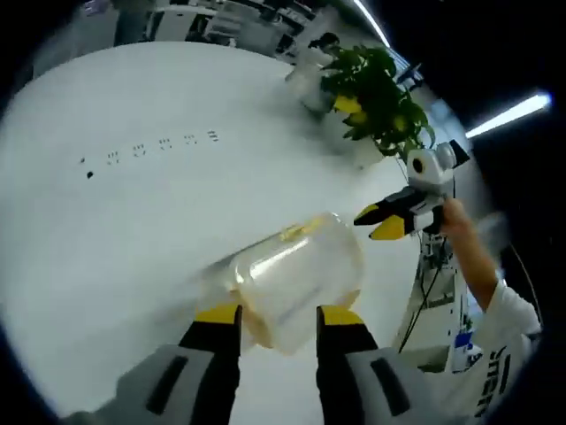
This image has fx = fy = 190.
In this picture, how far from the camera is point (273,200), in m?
0.297 m
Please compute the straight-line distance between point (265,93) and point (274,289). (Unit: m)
0.491 m
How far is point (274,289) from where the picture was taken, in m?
0.237 m
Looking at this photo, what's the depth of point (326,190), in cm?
39.4 cm
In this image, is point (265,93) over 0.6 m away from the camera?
No
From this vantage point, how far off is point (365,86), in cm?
30.5 cm
